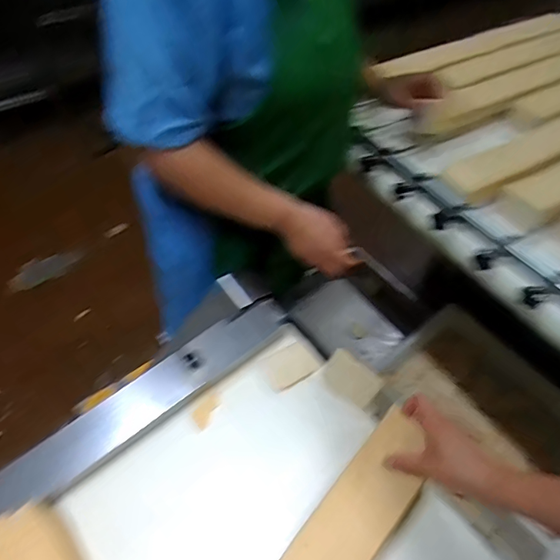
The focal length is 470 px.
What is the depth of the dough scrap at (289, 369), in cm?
67.5
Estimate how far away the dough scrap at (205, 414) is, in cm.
67.6
